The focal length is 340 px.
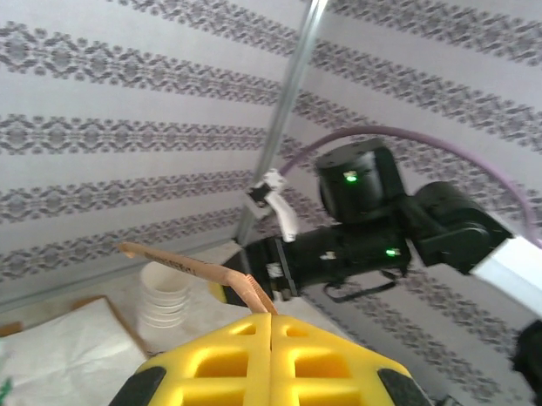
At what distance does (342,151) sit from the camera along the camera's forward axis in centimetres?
32.7

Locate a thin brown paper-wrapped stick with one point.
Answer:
(192,269)

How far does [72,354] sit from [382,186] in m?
0.570

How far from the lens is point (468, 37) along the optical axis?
0.689 m

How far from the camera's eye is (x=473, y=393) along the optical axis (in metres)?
0.769

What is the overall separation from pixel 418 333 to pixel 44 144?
900 mm

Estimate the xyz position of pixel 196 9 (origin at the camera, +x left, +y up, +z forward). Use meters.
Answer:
(0.147, 0.381, 0.672)

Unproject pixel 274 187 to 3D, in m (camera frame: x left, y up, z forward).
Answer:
(-0.004, 0.016, 0.373)

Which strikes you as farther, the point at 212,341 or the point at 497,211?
the point at 497,211

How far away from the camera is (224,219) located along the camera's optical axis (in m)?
1.082

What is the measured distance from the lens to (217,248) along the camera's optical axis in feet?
3.451

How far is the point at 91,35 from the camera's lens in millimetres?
562

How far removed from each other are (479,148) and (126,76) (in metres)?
0.713

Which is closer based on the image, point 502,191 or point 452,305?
point 502,191

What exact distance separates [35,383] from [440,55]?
950 millimetres

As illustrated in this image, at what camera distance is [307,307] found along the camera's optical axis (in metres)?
0.934

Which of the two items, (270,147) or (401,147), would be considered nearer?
(401,147)

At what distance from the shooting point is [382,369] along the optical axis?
0.206 ft
